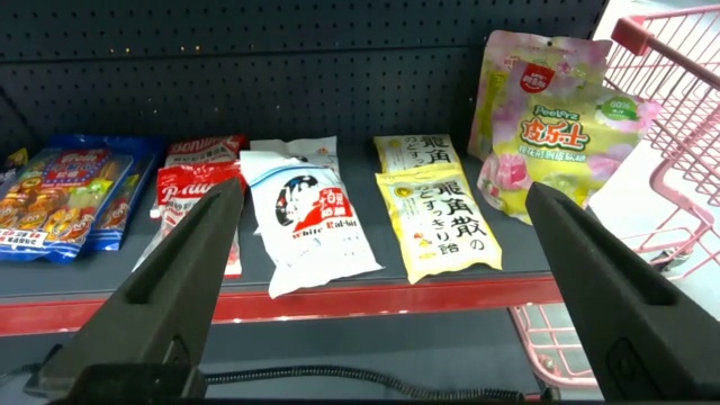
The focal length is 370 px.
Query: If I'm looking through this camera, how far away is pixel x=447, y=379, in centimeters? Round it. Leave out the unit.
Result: 72
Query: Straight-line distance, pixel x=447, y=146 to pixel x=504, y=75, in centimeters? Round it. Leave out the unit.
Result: 13
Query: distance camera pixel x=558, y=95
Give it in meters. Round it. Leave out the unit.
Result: 0.45
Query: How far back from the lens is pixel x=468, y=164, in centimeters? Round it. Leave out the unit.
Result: 60
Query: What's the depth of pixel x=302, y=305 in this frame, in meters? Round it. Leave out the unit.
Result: 0.44
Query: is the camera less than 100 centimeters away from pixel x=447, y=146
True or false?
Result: True
